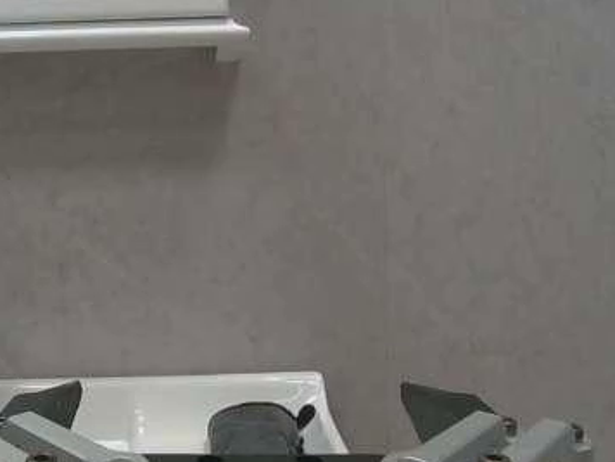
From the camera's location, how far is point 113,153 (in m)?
0.757

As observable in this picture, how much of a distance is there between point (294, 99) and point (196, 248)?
0.677 ft

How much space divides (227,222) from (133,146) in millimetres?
139

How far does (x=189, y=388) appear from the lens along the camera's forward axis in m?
0.763

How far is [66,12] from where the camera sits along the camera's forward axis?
2.075ft

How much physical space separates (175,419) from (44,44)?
425 millimetres

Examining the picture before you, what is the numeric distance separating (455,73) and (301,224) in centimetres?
24.9

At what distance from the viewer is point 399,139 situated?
0.811 metres

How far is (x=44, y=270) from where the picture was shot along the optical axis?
75.3 centimetres

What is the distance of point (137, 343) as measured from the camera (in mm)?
777

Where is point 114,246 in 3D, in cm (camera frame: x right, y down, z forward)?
(-22.4, 1.8, 76.5)

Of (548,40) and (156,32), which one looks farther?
(548,40)

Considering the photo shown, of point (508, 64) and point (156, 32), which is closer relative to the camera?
point (156, 32)

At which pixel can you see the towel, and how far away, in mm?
(253, 426), 663 mm

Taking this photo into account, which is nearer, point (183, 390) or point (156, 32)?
point (156, 32)

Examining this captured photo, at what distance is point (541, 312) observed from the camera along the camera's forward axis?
2.805ft

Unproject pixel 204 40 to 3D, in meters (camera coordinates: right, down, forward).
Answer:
(-0.102, -0.188, 0.661)

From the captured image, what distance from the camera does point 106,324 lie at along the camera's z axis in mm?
770
